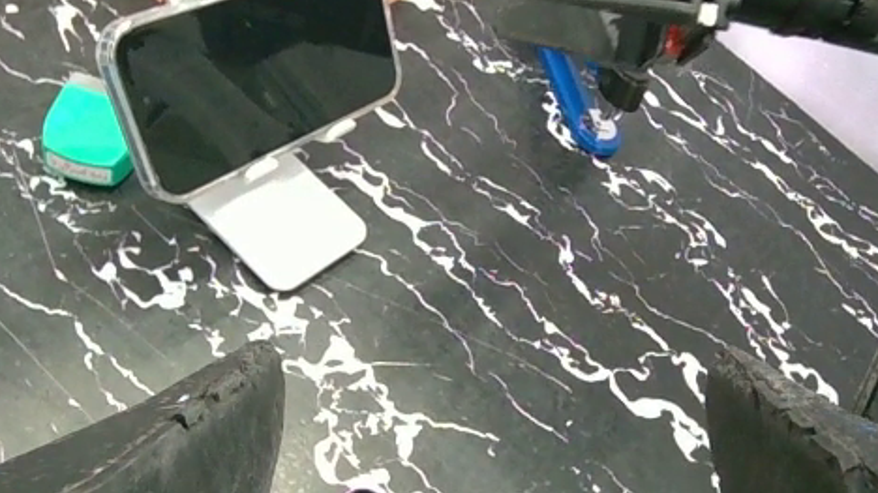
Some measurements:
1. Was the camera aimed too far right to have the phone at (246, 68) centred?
yes
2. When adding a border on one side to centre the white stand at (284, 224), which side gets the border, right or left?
left
